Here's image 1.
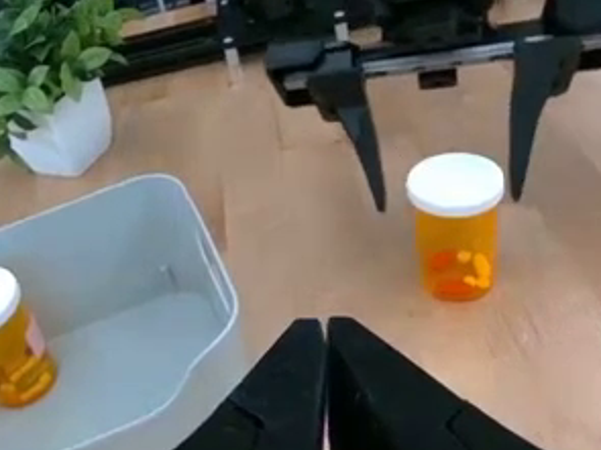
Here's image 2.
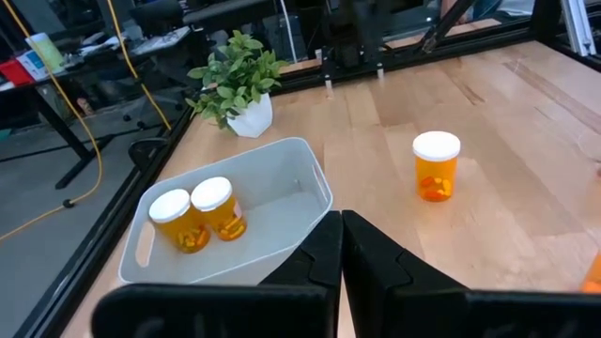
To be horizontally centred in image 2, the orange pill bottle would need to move left.
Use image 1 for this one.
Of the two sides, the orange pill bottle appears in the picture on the right.
